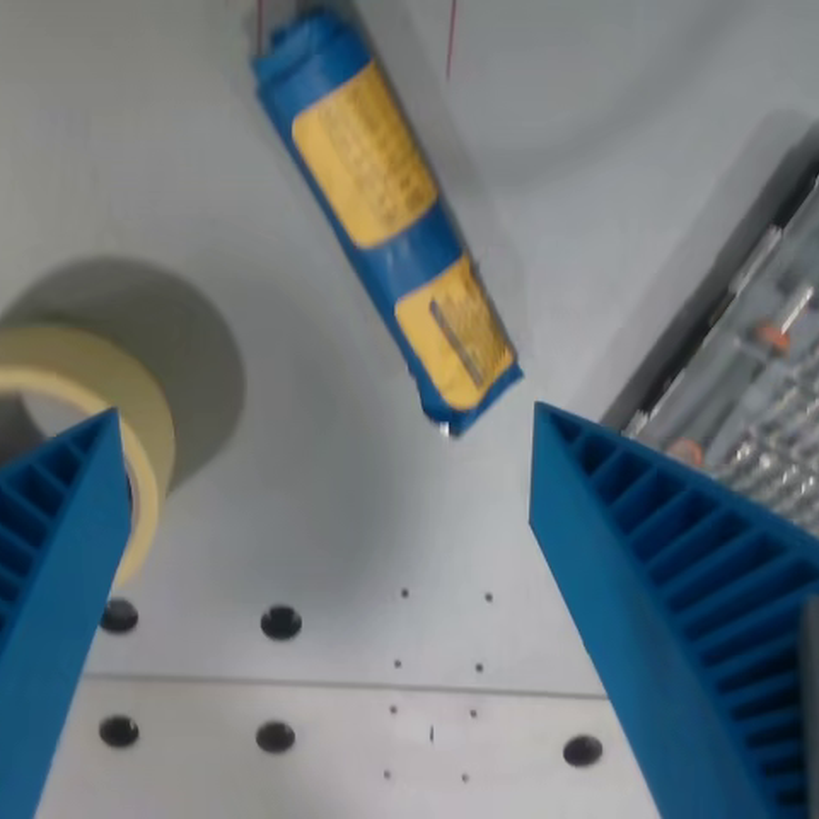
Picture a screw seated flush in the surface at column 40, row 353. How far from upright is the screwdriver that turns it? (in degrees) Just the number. 89
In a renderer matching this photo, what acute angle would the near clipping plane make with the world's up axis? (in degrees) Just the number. 67
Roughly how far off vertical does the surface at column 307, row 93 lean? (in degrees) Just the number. 73
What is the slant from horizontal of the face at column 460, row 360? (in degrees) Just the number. 6
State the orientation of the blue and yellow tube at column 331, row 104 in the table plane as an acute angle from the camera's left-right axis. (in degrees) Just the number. 64
